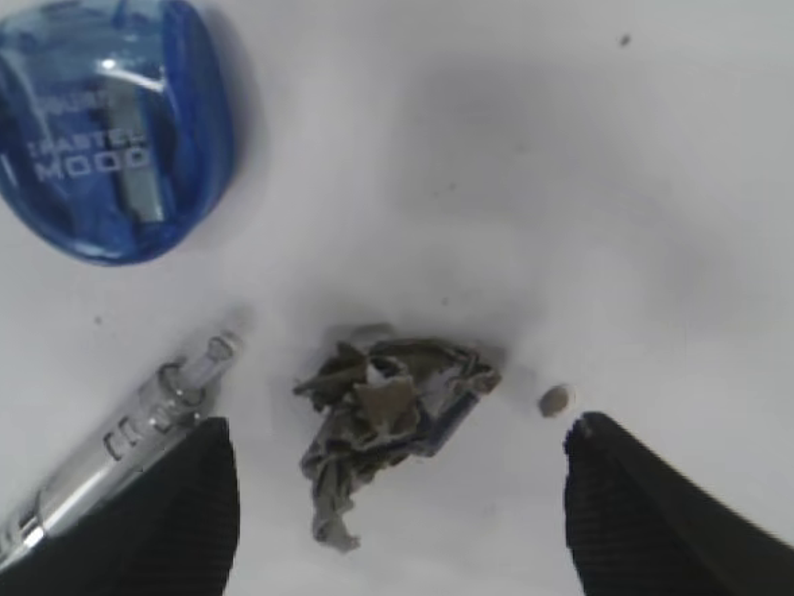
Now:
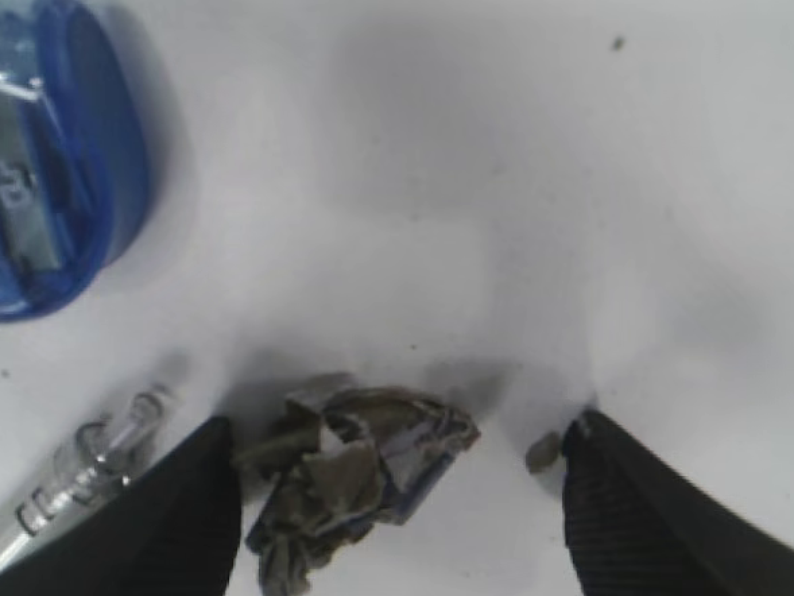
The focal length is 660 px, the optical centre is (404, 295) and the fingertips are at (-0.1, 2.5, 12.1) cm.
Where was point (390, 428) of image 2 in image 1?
[424, 371]
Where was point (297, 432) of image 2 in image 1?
[347, 369]
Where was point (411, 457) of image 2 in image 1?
[442, 395]
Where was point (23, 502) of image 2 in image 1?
[111, 430]
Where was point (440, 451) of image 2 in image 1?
[467, 387]
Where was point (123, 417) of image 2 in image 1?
[199, 357]
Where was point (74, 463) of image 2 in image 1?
[157, 395]
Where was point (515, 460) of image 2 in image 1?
[530, 405]
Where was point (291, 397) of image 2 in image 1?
[342, 340]
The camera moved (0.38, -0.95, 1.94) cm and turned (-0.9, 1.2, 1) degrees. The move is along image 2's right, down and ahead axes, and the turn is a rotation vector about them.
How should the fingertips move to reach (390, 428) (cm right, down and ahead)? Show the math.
Same point in image 1: (424, 371)
Lens distortion: small
Corrected for the turn = (424, 371) rotated by (0.9, -1.2, -1) degrees = (411, 360)
Disparity in y = 360 − 428 = -68 px
Pixels from centre = 360 − 295 = 65 px
Depth = (focal length × move down − pixels from centre × move ahead) / disparity = (660 × (-0.95) − 65 × 1.94) / (-68) = (-627 − 126.1) / (-68) = -753.1 / (-68) = 11.1 cm
Right of the camera = (x − centre x) × depth / focal length = (390 − 404) × 11.1 / 660 = -0.2 cm
Down from the camera = (y − centre y) × depth / focal length = (428 − 295) × 11.1 / 660 = 2.2 cm
Offset = (right, down, depth) − fingertips = (-0.2, 2.2, 11.1) − (-0.1, 2.5, 12.1) = (-0.1, -0.3, -1.0) cm
Between the fingers? yes
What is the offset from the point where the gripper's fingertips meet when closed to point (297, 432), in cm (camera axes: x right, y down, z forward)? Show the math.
Same point in image 1: (347, 369)
Lens distortion: small
Corrected for the turn = (347, 369) rotated by (0.9, -1.2, -1) degrees = (334, 360)
Disparity in y = 360 − 432 = -72 px
Pixels from centre = 360 − 295 = 65 px
Depth = (focal length × move down − pixels from centre × move ahead) / disparity = (660 × (-0.95) − 65 × 1.94) / (-72) = (-627 − 126.1) / (-72) = -753.1 / (-72) = 10.5 cm
Right of the camera = (x − centre x) × depth / focal length = (297 − 404) × 10.5 / 660 = -1.7 cm
Down from the camera = (y − centre y) × depth / focal length = (432 − 295) × 10.5 / 660 = 2.2 cm
Offset = (right, down, depth) − fingertips = (-1.7, 2.2, 10.5) − (-0.1, 2.5, 12.1) = (-1.6, -0.3, -1.6) cm
Between the fingers? yes
